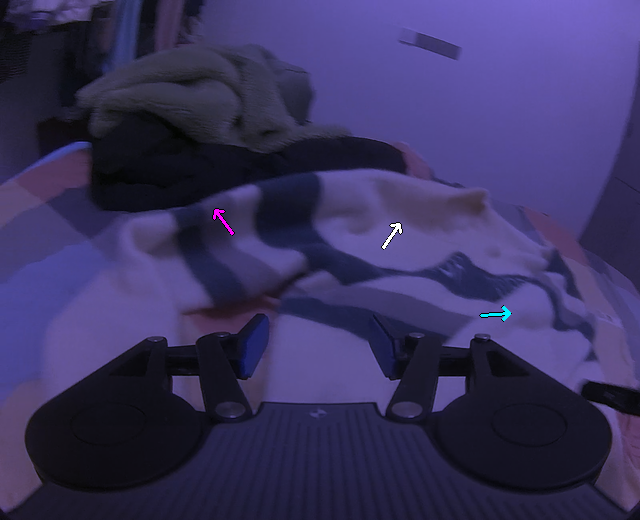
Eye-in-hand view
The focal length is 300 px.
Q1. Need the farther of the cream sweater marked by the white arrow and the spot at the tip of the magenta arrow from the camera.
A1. It would be the cream sweater marked by the white arrow.

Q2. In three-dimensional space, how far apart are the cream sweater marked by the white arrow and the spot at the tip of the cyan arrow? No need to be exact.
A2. ~225 millimetres

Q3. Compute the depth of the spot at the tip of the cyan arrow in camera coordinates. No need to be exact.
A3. About 288 millimetres from the camera.

